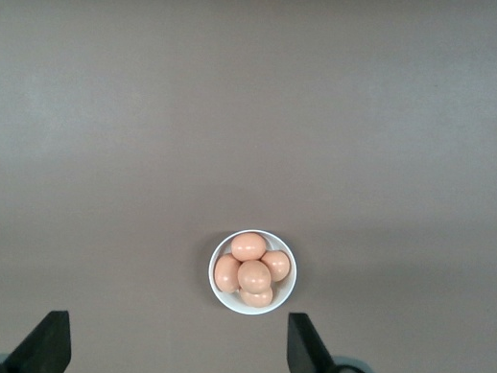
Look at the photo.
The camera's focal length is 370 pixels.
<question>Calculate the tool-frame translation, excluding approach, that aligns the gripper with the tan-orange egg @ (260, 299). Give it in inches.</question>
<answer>right 3.4 inches, down 5.2 inches</answer>
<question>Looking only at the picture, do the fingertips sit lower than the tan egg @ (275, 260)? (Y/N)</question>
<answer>Y</answer>
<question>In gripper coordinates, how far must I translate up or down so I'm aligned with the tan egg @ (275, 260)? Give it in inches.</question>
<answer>down 3.2 inches</answer>
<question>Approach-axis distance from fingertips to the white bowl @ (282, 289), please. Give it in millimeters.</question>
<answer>approximately 337 millimeters</answer>
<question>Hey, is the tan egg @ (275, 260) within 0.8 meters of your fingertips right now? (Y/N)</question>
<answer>Y</answer>
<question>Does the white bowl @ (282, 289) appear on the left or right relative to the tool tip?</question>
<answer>right</answer>
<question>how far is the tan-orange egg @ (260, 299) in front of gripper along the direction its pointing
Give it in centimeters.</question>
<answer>approximately 32.1 centimeters</answer>
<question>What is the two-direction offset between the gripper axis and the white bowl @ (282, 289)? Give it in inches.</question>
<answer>right 4.7 inches, down 4.9 inches</answer>
